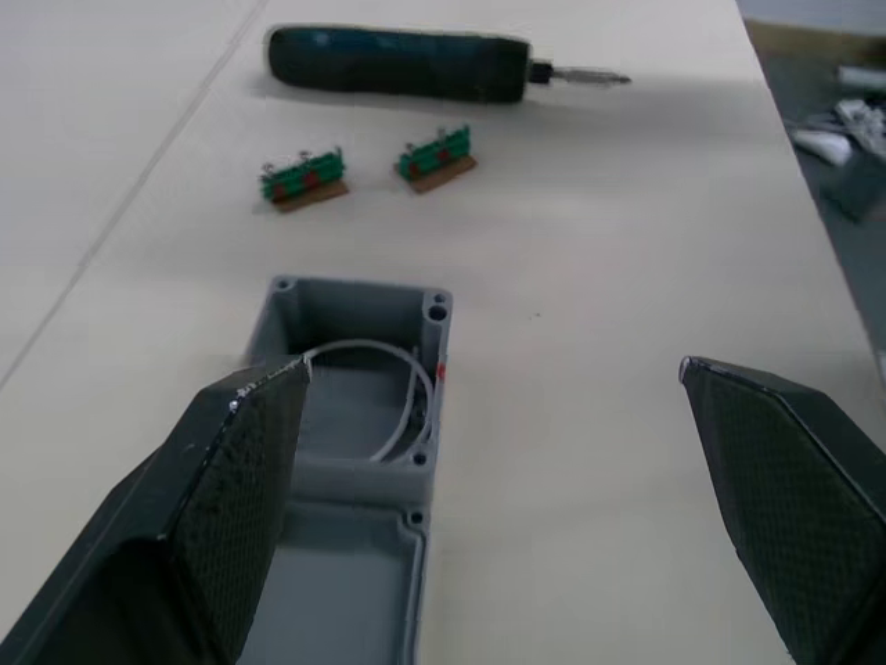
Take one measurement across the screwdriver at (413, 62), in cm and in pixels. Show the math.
True size ≈ 24.4 cm
Endpoints: (268, 52), (628, 79)
Size in the image = √((628 - 268)² + (79 - 52)²) = 361 px
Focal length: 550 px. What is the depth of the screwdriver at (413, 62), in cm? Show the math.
Distance = focal length × true size / size in the image = 550 × 24.4 / 361 = 37.2 cm
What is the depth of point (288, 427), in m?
0.090
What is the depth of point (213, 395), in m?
0.073
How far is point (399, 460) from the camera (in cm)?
16.9
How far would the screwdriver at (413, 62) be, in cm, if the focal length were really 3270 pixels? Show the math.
Distance = focal length × true size / size in the image = 3270 × 24.4 / 361 = 221.0 cm
